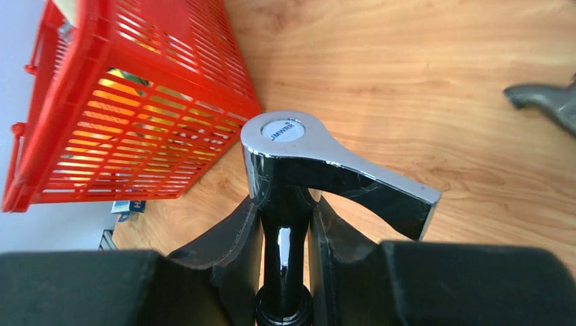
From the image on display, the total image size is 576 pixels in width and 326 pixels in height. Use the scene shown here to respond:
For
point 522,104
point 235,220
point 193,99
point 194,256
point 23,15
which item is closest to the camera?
point 194,256

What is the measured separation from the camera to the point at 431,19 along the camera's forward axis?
284mm

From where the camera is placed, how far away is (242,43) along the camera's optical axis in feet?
1.665

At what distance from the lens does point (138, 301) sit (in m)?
0.033

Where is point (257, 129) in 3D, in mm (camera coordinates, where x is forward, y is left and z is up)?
(100, 10, 11)

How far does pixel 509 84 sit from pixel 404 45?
10.6 cm

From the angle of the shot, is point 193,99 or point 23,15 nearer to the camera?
point 193,99

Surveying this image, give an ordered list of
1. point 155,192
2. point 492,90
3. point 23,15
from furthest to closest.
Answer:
point 23,15 > point 155,192 > point 492,90

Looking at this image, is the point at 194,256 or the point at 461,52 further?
the point at 461,52

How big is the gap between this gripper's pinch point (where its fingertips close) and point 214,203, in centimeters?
34.4

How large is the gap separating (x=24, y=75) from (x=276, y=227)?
2.549ft

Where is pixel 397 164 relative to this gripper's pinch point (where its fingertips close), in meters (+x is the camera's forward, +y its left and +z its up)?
(0.131, -0.114, 0.015)

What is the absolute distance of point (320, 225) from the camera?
0.312 feet

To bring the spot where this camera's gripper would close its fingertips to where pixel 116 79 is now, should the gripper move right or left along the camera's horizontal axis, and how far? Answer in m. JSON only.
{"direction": "left", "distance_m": 0.157}

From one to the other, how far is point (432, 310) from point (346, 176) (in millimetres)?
57

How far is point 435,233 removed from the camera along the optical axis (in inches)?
9.70

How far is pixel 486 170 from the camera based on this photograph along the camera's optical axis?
0.755ft

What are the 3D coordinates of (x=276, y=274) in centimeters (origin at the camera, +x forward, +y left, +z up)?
(10.6, 0.3, -4.1)

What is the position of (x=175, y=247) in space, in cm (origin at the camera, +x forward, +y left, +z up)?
(53.0, 20.0, -15.7)

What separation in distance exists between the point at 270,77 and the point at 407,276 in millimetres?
429

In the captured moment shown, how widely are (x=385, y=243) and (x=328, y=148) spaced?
5.6 centimetres

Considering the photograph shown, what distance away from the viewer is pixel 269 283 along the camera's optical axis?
107mm

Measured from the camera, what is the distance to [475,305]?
3.0 centimetres

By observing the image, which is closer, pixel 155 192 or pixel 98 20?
pixel 98 20

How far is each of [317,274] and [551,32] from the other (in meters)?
0.267

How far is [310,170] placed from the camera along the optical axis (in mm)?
91

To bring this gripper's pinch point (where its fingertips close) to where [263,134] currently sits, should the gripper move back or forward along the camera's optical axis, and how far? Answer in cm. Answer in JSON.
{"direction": "back", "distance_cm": 5.1}
